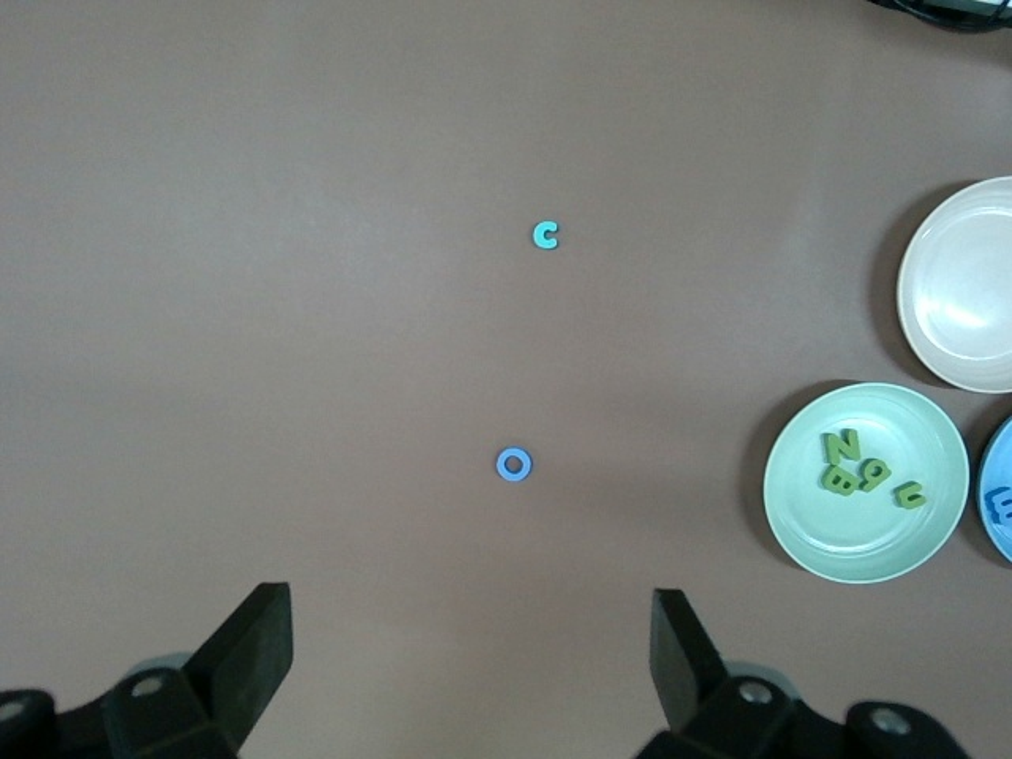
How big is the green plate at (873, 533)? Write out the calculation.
True size ~ 19.7 cm
Edge pixels: (792, 556), (940, 409)
Size in the image = sqrt((940 - 792)**2 + (556 - 409)**2) = 209 px
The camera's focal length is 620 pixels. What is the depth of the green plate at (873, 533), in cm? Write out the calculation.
Depth = focal length * true size / size in the image = 620 * 19.7 / 209 = 58.4 cm
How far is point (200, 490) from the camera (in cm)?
60.0
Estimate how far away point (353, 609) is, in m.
0.616
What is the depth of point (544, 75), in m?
0.559
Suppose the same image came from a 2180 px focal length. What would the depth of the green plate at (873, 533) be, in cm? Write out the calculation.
Depth = focal length * true size / size in the image = 2180 * 19.7 / 209 = 205.5 cm
